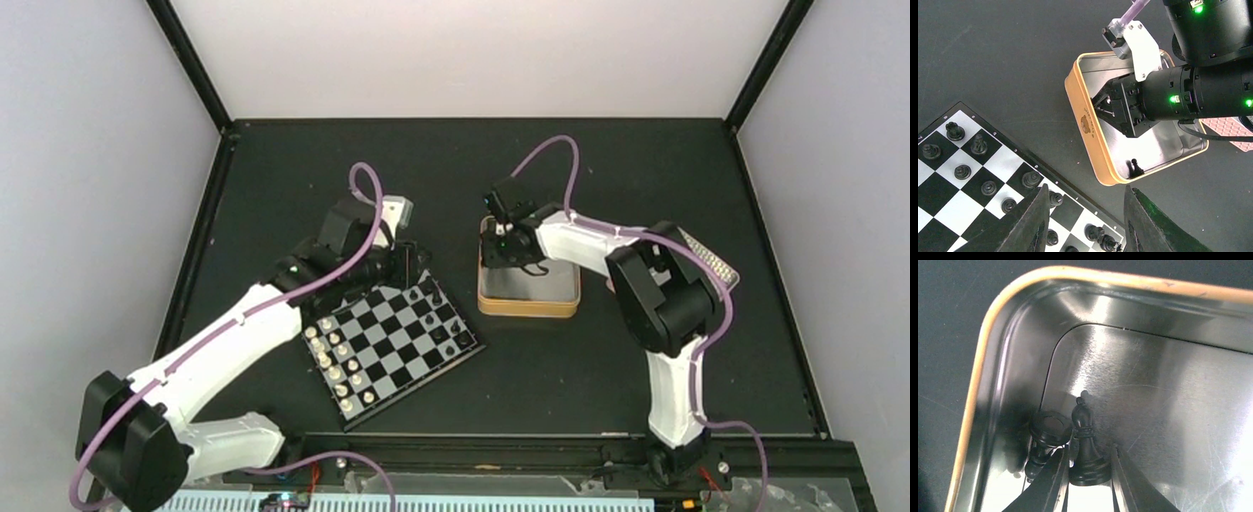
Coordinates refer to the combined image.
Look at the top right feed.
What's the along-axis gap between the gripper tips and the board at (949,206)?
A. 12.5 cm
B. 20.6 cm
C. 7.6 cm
C
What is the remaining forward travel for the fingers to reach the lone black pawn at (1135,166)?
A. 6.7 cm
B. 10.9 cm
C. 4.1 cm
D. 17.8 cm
D
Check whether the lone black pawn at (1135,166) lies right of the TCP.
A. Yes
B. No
A
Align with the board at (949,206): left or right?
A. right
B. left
B
